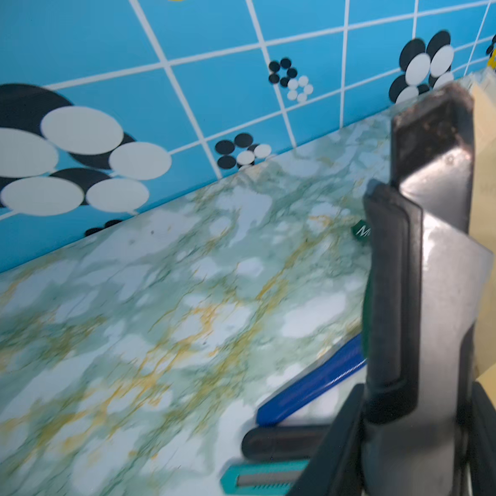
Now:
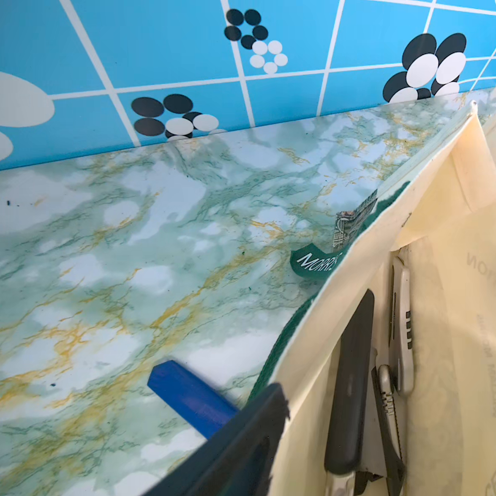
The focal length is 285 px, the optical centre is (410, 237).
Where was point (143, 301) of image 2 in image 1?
[247, 283]
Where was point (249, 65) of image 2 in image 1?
[287, 99]
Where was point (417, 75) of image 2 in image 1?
[414, 74]
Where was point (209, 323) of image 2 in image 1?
[293, 292]
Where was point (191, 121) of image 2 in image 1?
[253, 152]
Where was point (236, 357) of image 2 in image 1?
[316, 313]
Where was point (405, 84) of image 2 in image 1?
[406, 84]
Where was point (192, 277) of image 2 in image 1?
[275, 262]
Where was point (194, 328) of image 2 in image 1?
[284, 296]
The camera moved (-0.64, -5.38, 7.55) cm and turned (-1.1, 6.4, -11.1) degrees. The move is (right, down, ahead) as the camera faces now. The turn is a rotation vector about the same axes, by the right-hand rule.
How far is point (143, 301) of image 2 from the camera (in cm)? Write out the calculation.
Same point in image 1: (247, 283)
Lens distortion: small
Corrected for the turn = (247, 283) rotated by (1.1, -6.4, 11.1) degrees = (196, 243)
Parallax in y = 243 - 301 = -58 px
Pixels from centre = 243 - 237 = 6 px
Depth = (focal length * move down - pixels from centre * move ahead) / parallax = (285 * (-5.38) - 6 * 7.55) / (-58) = (-1533.3 - 45.3) / (-58) = -1578.6 / (-58) = 27.2 cm
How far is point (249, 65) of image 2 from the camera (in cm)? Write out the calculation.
Same point in image 1: (287, 99)
Lens distortion: small, but non-square pixels can throw off triangulation
Depth by eye ≈ 30.4 cm
